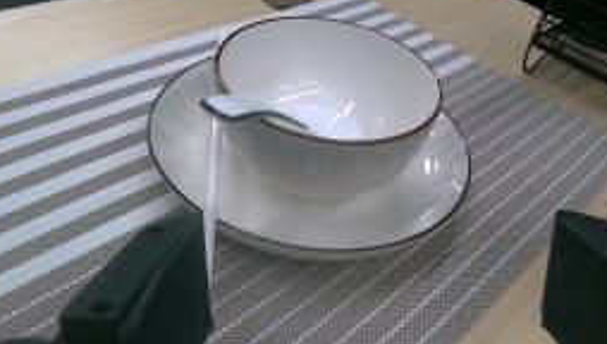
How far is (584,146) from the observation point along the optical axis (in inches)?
14.99

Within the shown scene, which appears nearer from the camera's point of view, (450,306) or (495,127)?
(450,306)

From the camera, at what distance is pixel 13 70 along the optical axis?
1.159 feet

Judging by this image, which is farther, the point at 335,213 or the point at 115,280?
the point at 335,213

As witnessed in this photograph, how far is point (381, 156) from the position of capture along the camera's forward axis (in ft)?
0.76

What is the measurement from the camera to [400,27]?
487 mm

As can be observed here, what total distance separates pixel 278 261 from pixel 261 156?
2.27 inches

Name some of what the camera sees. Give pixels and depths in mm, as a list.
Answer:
- saucer (271,220): 270 mm

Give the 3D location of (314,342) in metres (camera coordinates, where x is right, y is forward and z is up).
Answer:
(0.005, 0.229, -0.078)

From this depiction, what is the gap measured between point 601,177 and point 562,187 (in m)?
0.04

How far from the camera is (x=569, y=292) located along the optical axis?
85mm

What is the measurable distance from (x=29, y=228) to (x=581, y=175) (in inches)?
13.50

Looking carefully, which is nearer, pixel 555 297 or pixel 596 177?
pixel 555 297

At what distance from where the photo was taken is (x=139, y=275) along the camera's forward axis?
6.8cm

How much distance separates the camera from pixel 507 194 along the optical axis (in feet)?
1.07

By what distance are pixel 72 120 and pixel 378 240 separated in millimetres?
200

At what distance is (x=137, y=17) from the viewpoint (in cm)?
43.0

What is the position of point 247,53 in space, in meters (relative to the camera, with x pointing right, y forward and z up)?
(-0.029, 0.284, 0.063)
